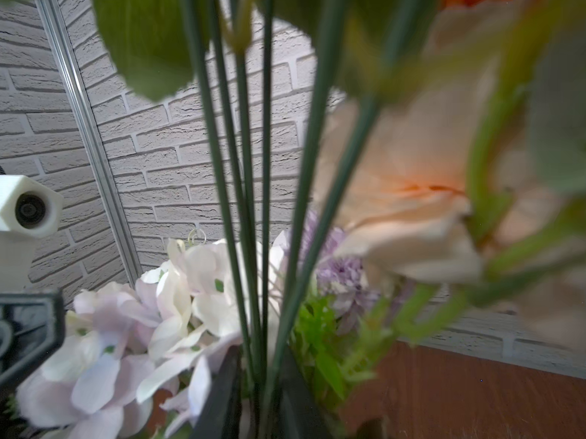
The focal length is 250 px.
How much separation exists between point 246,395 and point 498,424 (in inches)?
17.50

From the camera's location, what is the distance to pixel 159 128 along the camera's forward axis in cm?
58.0

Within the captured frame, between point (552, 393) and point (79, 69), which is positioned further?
point (79, 69)

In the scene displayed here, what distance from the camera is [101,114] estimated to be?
0.632m

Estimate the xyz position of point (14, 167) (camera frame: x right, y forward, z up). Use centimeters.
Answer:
(-65.3, 50.3, 11.4)

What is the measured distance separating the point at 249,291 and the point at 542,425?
490mm

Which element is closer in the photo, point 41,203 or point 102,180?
point 41,203

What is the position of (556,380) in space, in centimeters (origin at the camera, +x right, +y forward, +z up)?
(36.6, 42.2, -21.2)

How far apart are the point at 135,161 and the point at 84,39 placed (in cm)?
30.4

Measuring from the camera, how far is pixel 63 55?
578 millimetres

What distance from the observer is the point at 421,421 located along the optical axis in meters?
0.374

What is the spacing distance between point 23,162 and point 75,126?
0.160m

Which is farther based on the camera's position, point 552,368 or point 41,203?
point 552,368

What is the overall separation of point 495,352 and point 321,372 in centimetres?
52.3

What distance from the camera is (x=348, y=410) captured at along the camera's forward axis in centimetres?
39.1

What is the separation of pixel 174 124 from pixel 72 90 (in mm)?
339

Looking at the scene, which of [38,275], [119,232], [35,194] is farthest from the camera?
[119,232]

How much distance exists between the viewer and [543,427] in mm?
368

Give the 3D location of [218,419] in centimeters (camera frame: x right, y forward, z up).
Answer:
(-1.8, 6.0, -4.5)

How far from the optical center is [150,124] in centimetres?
58.5

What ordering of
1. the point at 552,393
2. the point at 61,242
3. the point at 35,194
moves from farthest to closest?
1. the point at 61,242
2. the point at 552,393
3. the point at 35,194

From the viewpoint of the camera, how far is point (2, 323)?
0.062 metres

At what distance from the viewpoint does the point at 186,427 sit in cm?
9.4
